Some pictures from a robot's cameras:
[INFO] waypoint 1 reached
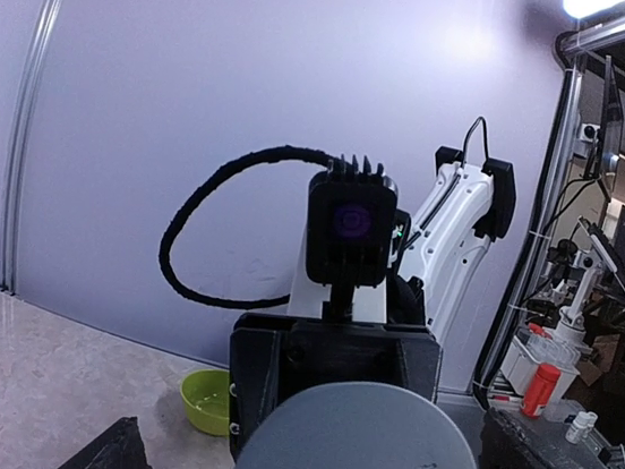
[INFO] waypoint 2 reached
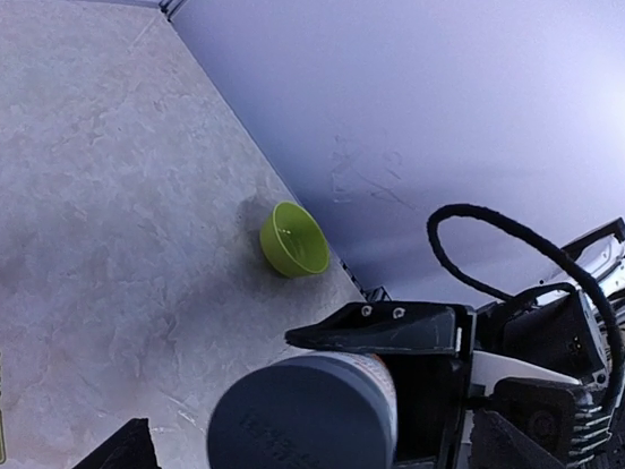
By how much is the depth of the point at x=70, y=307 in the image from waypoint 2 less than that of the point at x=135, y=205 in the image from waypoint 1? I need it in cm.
37.9 centimeters.
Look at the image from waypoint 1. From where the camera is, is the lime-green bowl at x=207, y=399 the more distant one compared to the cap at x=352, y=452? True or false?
True.
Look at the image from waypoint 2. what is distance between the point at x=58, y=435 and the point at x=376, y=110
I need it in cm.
65.7 centimeters.
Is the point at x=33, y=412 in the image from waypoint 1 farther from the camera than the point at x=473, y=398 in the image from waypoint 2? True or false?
True.
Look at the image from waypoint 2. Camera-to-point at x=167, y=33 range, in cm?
63.4 centimeters.
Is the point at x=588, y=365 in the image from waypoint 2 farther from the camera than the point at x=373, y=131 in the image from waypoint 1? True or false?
False.
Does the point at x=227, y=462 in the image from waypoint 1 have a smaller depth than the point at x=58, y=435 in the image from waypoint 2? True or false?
False.
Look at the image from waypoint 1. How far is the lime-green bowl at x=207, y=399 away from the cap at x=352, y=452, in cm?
52.1 centimeters.
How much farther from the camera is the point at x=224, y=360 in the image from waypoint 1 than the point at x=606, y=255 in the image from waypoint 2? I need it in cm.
34.4 centimeters.
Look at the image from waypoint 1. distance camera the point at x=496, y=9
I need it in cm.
61.3 centimeters.
